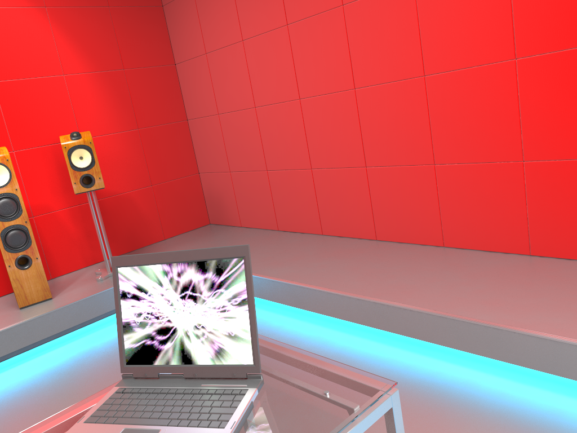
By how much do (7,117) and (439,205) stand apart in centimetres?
307

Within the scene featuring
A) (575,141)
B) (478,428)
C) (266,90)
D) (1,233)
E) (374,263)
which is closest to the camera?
(478,428)

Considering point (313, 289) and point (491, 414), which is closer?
point (491, 414)

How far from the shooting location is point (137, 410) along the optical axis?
984mm

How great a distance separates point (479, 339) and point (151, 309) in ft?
4.82

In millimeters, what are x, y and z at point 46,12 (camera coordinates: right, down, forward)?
(-1820, -1536, 3758)

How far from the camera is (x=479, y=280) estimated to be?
243 cm

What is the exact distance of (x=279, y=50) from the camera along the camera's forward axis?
3.52 meters

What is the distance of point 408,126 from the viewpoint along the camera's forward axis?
9.61ft

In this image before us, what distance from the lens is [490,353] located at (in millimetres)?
2020

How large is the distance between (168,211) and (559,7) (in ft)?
11.0

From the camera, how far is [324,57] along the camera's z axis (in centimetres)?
324

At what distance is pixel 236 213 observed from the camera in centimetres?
446

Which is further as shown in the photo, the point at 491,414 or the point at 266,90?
the point at 266,90

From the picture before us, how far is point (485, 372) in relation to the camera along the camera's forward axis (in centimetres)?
211

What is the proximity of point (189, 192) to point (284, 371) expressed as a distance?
3.75 metres

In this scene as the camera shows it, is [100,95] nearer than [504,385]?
No

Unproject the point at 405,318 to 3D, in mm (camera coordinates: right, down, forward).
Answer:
(540, 467, 2296)

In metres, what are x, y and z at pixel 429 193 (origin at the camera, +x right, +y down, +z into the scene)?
(0.83, -0.14, 2.96)

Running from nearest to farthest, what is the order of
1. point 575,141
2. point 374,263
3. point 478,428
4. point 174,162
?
point 478,428 < point 575,141 < point 374,263 < point 174,162

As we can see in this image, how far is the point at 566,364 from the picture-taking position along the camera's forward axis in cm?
181

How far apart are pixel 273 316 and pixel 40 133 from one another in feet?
7.45

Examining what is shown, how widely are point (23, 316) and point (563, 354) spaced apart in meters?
2.95
